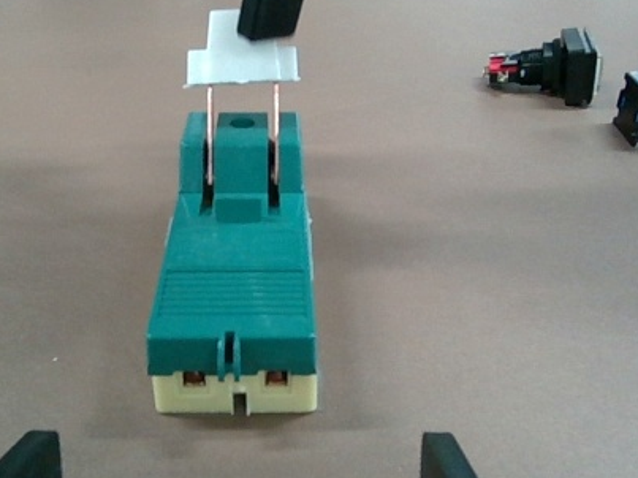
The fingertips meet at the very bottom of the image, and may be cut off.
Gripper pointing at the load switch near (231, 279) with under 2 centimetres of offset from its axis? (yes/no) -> No.
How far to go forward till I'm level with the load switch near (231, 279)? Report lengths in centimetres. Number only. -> 0.9
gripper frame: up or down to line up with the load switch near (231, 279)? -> up
